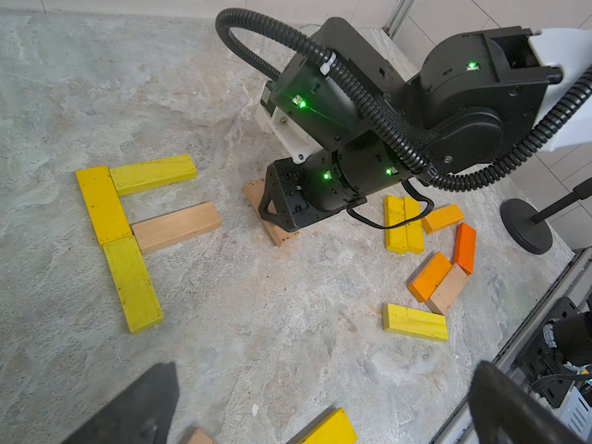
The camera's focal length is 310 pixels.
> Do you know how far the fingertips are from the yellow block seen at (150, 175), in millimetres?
approx. 330 millimetres
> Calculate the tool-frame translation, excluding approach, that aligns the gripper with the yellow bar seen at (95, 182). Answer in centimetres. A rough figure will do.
24 centimetres left, 4 centimetres down
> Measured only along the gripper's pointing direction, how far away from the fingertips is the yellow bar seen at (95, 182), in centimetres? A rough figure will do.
approx. 23 centimetres
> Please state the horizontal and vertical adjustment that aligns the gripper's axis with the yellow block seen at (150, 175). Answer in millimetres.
197 millimetres left, 49 millimetres down
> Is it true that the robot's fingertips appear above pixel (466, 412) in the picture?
yes
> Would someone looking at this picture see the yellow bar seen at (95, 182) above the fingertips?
yes
